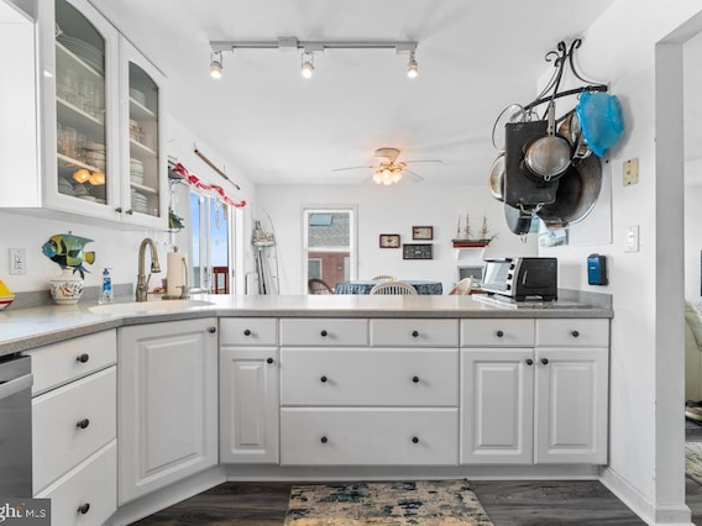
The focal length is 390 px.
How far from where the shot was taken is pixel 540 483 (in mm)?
1962

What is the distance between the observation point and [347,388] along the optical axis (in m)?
1.96

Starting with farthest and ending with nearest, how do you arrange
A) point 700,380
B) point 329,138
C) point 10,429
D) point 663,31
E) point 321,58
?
1. point 329,138
2. point 700,380
3. point 321,58
4. point 663,31
5. point 10,429

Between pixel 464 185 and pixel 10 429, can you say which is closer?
pixel 10 429

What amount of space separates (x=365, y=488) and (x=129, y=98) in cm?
237

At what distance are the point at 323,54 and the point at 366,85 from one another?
1.61 ft

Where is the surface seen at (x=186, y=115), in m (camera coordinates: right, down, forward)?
(-1.40, -1.25, 3.38)

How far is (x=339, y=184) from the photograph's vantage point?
252 inches

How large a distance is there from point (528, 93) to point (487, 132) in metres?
0.95

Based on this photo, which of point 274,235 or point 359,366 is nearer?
point 359,366

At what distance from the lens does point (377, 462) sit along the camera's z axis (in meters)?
1.96

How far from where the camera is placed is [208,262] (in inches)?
180

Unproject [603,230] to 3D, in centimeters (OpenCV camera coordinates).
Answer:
(127, -16, 194)

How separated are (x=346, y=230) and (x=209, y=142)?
9.71 ft

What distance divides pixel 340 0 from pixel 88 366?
6.22 ft

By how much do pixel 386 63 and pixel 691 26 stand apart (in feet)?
4.90

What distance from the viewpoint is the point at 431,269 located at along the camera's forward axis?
6.53 metres

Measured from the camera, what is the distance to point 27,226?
193cm

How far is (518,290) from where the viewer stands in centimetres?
213

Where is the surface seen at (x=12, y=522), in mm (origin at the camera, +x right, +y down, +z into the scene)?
(-956, 737, 1142)

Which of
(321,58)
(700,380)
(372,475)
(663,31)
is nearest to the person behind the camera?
(663,31)

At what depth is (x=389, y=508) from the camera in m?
1.79

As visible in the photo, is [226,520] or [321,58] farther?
[321,58]
